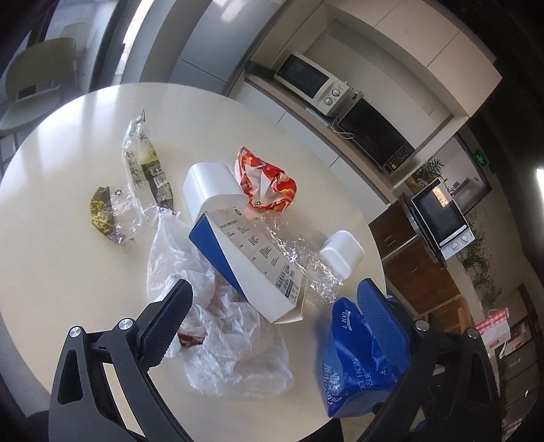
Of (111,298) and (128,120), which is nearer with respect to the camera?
(111,298)

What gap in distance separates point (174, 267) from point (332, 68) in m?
1.68

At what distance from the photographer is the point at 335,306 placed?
0.23m

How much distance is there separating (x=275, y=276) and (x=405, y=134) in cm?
157.7

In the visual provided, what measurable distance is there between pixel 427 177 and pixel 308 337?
1.75 m

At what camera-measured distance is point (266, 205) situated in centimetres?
27.5

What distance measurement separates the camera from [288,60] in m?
1.01

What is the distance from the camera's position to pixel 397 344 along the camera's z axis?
0.199ft

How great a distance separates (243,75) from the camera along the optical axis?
1.03m

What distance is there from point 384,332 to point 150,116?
0.44 meters

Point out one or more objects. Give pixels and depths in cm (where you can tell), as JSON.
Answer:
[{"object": "blue-and-white box", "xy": [245, 252], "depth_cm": 17.6}, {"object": "white tub", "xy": [342, 255], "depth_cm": 26.2}, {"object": "green chair", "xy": [37, 75]}, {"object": "crumpled clear plastic bag", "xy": [235, 337]}, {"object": "red wrapper", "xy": [265, 180], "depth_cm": 25.0}, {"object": "round cream table", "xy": [61, 272]}]

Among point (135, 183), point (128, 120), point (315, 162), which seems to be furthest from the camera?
point (315, 162)

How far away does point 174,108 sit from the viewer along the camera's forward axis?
36.1 cm

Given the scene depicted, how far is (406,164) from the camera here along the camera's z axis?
110.9cm

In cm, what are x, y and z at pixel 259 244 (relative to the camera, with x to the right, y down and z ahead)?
(-1.6, 2.0, 20.7)

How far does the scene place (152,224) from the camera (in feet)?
0.65

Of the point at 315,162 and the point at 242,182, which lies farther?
the point at 315,162

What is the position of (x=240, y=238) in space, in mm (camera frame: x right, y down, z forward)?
(-31, 12, 188)
